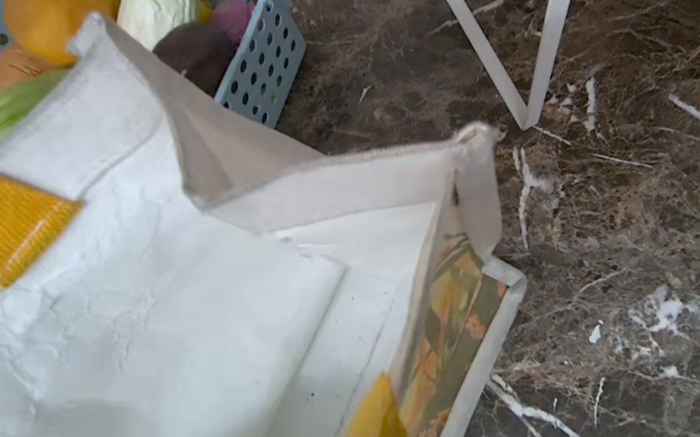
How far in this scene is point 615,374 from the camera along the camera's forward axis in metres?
0.279

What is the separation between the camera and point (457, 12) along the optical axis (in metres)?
0.363

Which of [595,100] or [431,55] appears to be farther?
[431,55]

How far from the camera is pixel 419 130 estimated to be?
35.3 cm

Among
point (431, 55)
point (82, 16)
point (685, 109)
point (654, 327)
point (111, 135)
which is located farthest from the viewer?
point (431, 55)

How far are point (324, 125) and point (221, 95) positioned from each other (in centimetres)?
9.4

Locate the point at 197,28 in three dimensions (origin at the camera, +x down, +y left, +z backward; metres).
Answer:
(-0.116, 0.097, -0.317)

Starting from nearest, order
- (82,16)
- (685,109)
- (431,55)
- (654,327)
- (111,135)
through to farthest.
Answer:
(111,135)
(654,327)
(685,109)
(82,16)
(431,55)

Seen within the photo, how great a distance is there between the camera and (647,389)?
271 millimetres

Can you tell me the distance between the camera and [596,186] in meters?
0.305

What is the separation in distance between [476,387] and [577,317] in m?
0.081

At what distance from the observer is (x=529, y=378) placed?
294 mm

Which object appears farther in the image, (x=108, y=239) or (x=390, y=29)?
(x=390, y=29)

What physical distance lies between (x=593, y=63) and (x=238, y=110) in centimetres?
25.9

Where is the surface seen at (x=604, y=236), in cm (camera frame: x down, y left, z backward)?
(1.1, -17.5, -29.7)

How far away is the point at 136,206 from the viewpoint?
184 millimetres

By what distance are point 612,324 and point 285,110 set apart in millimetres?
288

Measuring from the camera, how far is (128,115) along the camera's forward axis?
167 millimetres

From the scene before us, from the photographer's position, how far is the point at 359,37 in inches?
15.17

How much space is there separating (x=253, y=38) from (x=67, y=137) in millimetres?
178

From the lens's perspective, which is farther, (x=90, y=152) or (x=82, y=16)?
(x=82, y=16)

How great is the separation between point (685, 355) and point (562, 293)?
8.2 centimetres

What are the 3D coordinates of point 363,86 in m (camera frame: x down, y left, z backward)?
(-0.099, -0.013, -0.375)
